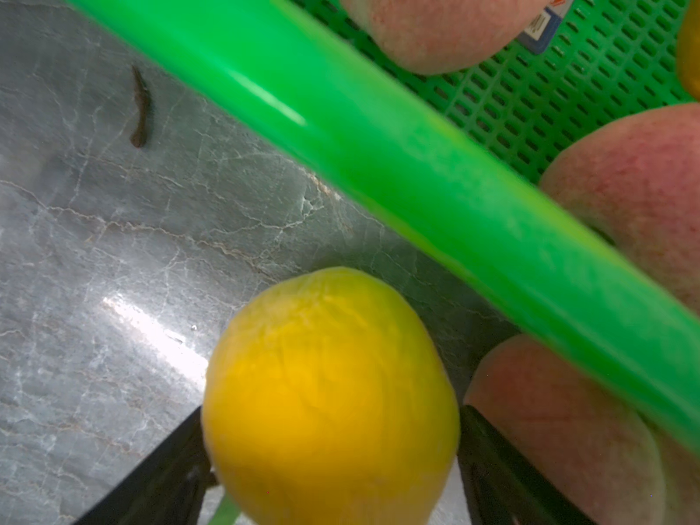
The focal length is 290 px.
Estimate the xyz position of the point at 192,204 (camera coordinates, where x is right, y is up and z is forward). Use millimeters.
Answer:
(-69, 24, 125)

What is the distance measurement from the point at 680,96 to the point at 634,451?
16.6cm

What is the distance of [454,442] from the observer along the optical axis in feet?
0.29

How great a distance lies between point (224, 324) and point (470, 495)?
10.7 cm

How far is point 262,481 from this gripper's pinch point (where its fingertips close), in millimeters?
29

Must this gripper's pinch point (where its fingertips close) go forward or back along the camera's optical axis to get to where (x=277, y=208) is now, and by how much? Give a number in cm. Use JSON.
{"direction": "forward", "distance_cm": 3.4}

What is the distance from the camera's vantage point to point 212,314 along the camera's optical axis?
0.419 feet

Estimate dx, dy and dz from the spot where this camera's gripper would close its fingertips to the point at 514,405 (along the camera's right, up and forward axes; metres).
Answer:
(0.058, 0.006, 0.003)

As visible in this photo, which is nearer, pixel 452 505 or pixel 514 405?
pixel 514 405

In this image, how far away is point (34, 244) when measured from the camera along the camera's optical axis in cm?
11.6

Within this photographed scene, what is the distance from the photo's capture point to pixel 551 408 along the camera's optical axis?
92 mm

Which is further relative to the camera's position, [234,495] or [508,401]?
[508,401]

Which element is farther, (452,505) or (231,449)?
(452,505)

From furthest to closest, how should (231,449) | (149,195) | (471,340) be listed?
1. (471,340)
2. (149,195)
3. (231,449)

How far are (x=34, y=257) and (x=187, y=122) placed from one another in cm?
8.4

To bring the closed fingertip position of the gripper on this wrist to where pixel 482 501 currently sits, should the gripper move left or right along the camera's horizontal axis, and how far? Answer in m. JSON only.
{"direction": "right", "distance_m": 0.044}

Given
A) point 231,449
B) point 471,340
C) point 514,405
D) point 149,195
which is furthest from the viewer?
point 471,340

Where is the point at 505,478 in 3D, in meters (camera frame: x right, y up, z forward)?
(0.038, -0.050, 0.077)

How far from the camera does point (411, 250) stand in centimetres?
14.0

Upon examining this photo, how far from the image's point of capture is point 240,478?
73 mm

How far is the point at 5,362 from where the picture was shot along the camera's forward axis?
0.12 m

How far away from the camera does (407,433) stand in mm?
77

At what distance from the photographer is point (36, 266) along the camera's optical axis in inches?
4.58

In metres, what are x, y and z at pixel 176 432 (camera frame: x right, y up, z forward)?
(-0.048, -0.044, 0.079)

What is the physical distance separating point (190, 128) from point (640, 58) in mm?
212

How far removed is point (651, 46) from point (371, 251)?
0.533 ft

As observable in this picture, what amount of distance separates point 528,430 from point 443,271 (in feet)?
0.22
